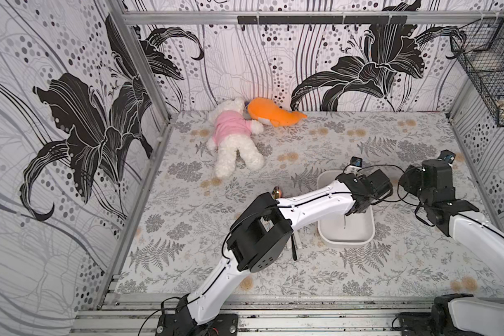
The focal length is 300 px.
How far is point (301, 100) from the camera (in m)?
1.23
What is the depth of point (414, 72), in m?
1.13
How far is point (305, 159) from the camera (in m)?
1.10
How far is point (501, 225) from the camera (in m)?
0.98
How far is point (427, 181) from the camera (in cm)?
70.2
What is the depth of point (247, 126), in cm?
109.8
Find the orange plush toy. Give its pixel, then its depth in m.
(263, 109), 1.169 m
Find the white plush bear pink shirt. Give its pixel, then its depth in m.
(232, 133), 1.047 m
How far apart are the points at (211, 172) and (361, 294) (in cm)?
61.5
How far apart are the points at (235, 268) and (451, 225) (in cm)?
43.6
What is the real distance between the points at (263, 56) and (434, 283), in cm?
88.7
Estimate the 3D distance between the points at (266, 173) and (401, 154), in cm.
49.9
